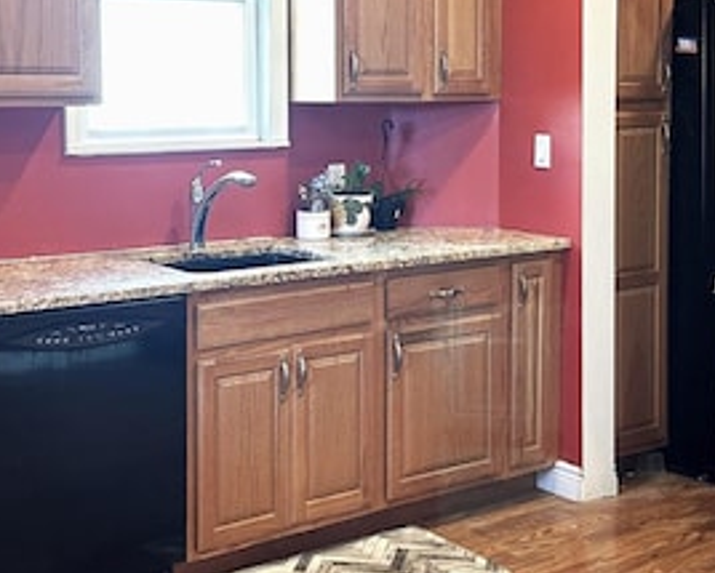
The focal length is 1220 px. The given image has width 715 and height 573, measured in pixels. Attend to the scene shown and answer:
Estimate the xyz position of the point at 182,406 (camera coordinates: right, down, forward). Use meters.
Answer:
(-0.49, 0.34, 3.45)

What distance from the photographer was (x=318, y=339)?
3.73 metres

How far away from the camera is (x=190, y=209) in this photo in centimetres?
409

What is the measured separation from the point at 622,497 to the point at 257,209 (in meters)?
1.65

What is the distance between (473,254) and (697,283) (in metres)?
1.01

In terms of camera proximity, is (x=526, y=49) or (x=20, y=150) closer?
(x=20, y=150)

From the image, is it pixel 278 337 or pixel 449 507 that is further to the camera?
pixel 449 507

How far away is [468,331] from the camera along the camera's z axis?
413cm

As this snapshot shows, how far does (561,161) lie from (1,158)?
1.92 metres

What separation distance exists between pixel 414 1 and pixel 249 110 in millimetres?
691

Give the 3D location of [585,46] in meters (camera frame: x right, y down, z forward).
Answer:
(0.78, -0.82, 4.18)

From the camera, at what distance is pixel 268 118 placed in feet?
14.0

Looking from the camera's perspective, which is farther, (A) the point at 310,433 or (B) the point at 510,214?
(B) the point at 510,214

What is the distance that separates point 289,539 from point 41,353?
1.12 meters

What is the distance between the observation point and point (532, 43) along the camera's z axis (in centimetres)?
435

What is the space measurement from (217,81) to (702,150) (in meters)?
1.77

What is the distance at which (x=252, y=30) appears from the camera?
422 centimetres

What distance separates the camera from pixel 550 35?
4.28 metres

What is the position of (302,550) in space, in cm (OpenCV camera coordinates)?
(-18, 83, 390)

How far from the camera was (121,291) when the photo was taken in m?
3.25

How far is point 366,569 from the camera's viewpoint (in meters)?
3.76
